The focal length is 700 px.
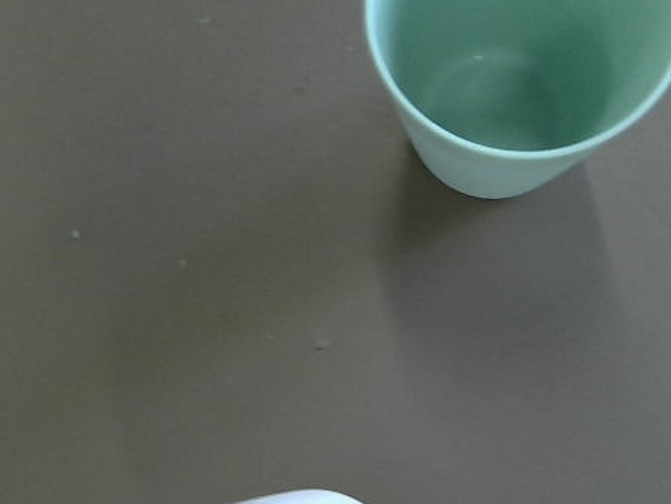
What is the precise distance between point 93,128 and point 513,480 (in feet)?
0.652

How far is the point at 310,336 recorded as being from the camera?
248mm

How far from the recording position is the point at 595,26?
0.206 m

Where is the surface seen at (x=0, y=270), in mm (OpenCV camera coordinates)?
(-124, 7, 265)

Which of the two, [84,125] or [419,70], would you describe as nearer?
[419,70]

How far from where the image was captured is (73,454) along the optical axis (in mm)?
251

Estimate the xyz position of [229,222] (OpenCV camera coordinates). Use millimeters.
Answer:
(-38, -11, 258)

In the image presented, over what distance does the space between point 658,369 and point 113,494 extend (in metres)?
0.193

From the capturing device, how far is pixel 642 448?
229 millimetres

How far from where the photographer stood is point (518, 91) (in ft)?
0.819

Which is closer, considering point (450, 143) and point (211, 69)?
point (450, 143)

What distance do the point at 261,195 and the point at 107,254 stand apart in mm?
61

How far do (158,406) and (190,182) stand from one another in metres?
0.082

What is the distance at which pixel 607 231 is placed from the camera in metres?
0.241

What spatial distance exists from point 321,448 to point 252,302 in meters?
0.057

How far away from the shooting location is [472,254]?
0.245 meters

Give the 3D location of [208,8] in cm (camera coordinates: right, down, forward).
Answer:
(-4.8, -9.3, 27.2)

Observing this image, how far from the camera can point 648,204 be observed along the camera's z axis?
0.790 ft

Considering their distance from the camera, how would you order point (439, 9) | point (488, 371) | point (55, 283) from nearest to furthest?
point (439, 9)
point (488, 371)
point (55, 283)

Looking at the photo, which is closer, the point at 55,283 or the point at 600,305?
the point at 600,305

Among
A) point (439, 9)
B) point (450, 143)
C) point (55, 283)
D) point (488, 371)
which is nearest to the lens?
point (450, 143)

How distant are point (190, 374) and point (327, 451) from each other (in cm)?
5.6

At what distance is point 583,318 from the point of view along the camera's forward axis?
0.779ft
